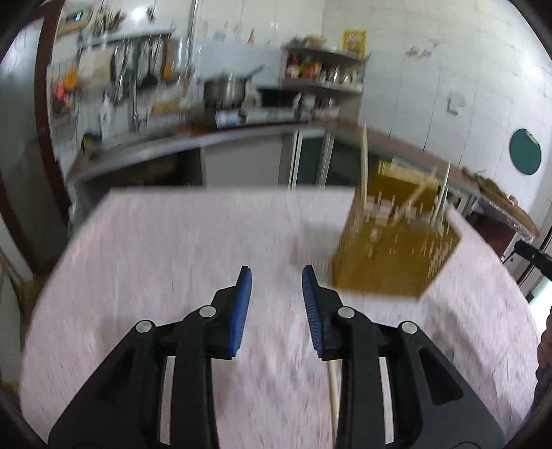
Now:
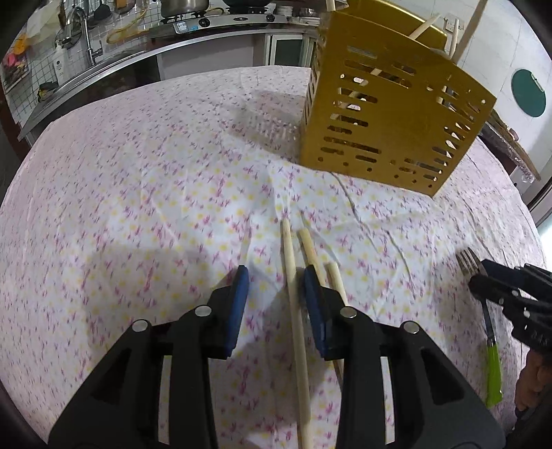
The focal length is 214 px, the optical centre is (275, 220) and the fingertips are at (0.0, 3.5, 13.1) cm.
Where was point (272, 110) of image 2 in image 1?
[313, 244]
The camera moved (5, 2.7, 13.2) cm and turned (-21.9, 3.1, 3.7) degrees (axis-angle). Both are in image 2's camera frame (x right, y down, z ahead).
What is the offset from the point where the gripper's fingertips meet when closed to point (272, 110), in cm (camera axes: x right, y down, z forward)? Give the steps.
In image 1: (313, 244)
Lens distortion: too large to triangulate
Estimated depth: about 22.7 cm
Right of the camera: about -0.4 cm
Down from the camera: about -12.9 cm
From the fingertips = (right, down, depth) - fingertips = (-0.4, -12.9, 22.7) - (0.0, 3.5, 13.1) = (-0.4, -16.4, 9.6) cm
Between the fingers? no
